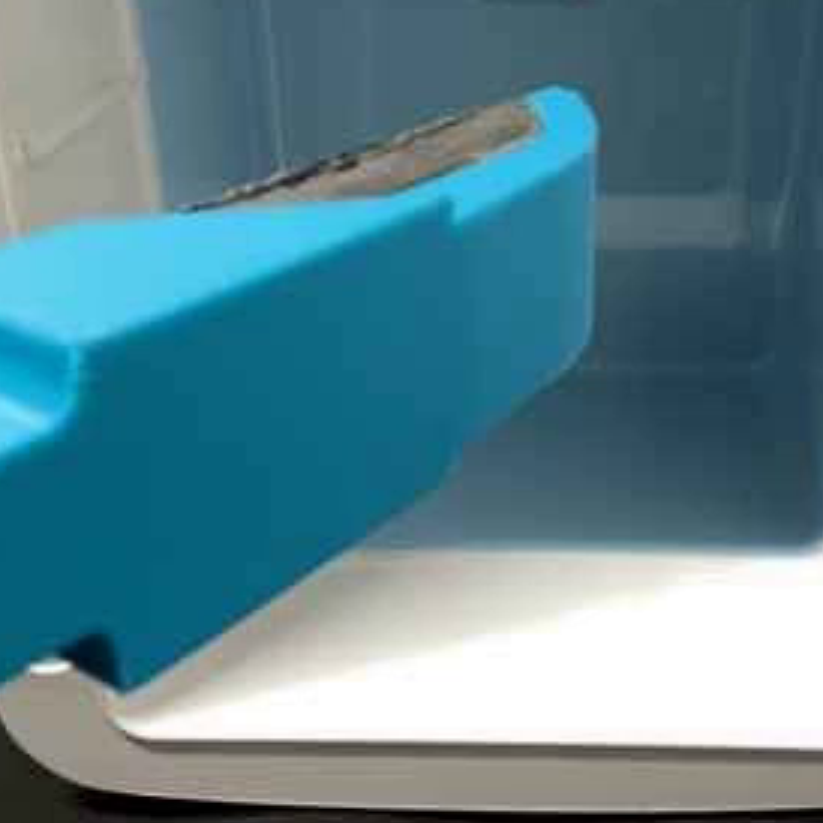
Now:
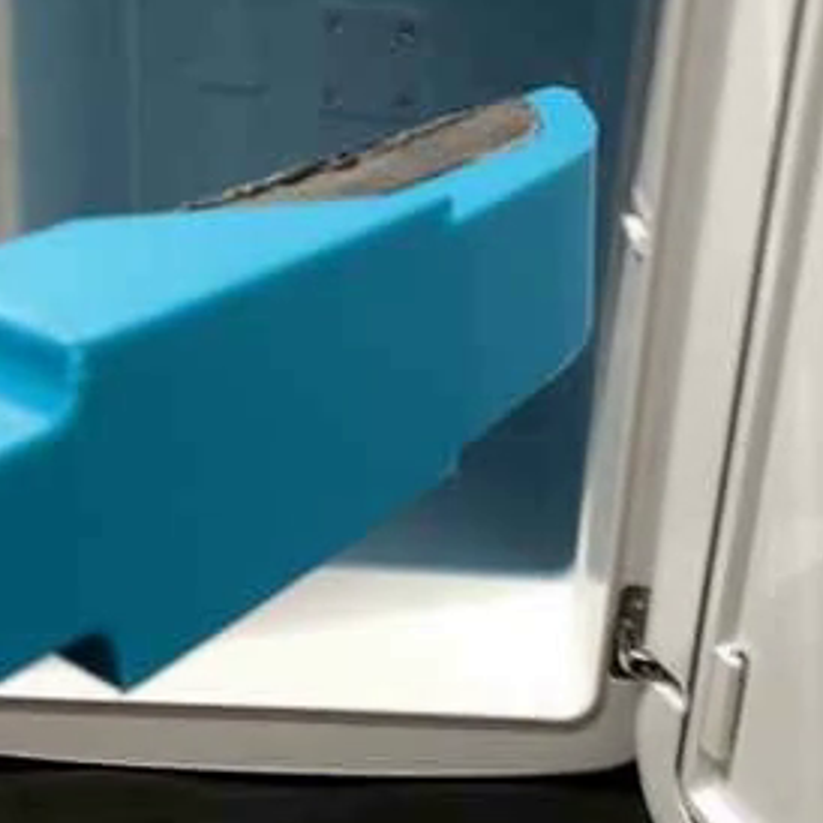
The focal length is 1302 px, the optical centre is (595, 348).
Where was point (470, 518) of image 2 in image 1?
[687, 474]
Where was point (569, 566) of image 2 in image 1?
[821, 536]
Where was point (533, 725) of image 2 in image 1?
[812, 755]
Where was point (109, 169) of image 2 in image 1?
[245, 86]
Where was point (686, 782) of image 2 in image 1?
out of view
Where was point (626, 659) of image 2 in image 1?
out of view
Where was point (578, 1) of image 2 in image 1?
out of view
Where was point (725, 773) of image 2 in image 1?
out of view
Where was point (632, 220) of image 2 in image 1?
out of view
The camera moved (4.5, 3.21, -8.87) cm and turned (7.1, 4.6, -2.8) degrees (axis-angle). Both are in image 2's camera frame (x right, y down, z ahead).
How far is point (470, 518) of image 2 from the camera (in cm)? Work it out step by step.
Match in image 1: (687, 474)
Lens distortion: small
Corrected for the turn = (687, 474) rotated by (-7.1, -4.6, 2.8) degrees = (573, 641)
Shift in y = 641 - 518 = 123 px
Pixels from centre = 641 - 348 = 293 px
Depth = (focal length * move down - pixels from centre * move ahead) / shift = (1302 * 3.21 - 293 * (-8.87)) / 123 = (4179.42 - (-2598.91)) / 123 = 6778.33 / 123 = 55.1 cm
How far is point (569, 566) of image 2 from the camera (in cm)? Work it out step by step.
Match in image 1: (821, 536)
Lens distortion: small
Corrected for the turn = (821, 536) rotated by (-7.1, -4.6, 2.8) degrees = (705, 710)
Shift in y = 710 - 566 = 144 px
Pixels from centre = 710 - 348 = 362 px
Depth = (focal length * move down - pixels from centre * move ahead) / shift = (1302 * 3.21 - 362 * (-8.87)) / 144 = (4179.42 - (-3210.94)) / 144 = 7390.36 / 144 = 51.3 cm
